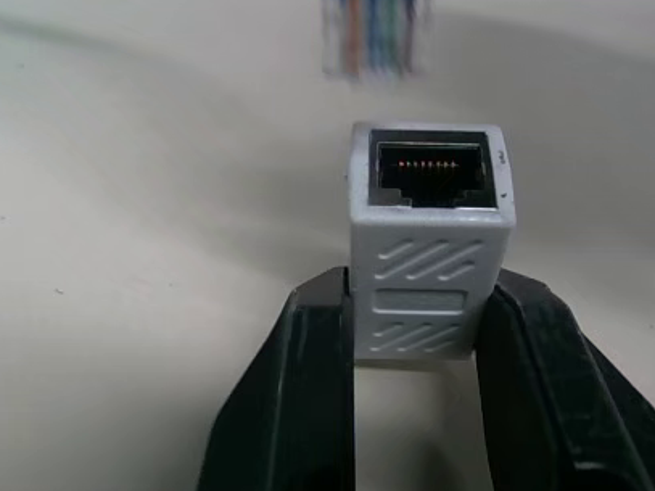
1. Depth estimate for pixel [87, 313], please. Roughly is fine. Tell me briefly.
About 0.11 meters.
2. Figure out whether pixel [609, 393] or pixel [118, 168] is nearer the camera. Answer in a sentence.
Pixel [609, 393] is closer.
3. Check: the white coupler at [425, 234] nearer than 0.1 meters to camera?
Yes.
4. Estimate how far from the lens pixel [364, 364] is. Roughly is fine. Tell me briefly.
Roughly 0.10 meters from the viewpoint.
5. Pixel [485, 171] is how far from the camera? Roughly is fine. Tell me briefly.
About 0.08 meters from the camera.
